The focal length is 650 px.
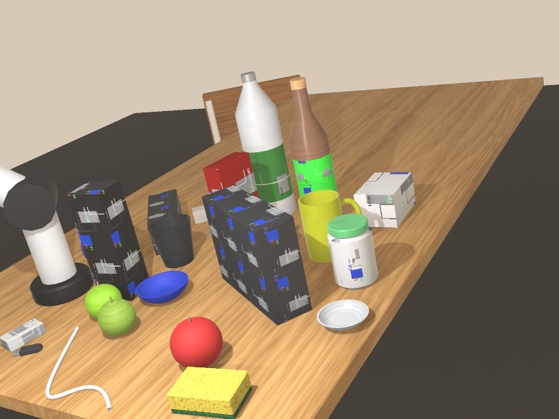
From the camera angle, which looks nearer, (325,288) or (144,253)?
(325,288)

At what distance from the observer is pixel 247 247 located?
1.01 m

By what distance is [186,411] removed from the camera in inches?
33.43

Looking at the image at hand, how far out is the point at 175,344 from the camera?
36.11 inches

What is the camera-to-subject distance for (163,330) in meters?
1.06

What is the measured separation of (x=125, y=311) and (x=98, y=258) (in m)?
0.16

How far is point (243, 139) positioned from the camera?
1.36 metres

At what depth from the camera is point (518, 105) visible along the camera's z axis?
1.83m

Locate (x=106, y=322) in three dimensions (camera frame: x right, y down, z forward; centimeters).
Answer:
(-27.7, 18.1, 104.7)

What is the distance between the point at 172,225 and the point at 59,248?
0.727 feet

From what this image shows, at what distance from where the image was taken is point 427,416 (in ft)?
6.34

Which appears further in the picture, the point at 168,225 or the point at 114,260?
the point at 168,225

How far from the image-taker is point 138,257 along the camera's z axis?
120.4 centimetres

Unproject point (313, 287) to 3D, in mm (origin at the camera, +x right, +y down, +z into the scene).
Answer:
(57, 131, 1100)

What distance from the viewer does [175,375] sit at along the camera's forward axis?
3.086ft

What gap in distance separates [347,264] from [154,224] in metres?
0.44

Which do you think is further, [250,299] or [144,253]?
[144,253]

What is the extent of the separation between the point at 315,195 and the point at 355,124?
2.720 feet

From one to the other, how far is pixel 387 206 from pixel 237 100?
1630 millimetres

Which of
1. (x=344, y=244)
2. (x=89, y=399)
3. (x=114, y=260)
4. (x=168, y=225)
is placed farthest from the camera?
(x=168, y=225)

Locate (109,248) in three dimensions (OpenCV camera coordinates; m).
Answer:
(-0.300, 0.068, 1.150)

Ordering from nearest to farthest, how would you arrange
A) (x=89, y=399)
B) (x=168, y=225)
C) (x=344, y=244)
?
(x=89, y=399) < (x=344, y=244) < (x=168, y=225)

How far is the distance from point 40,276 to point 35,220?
0.13 m
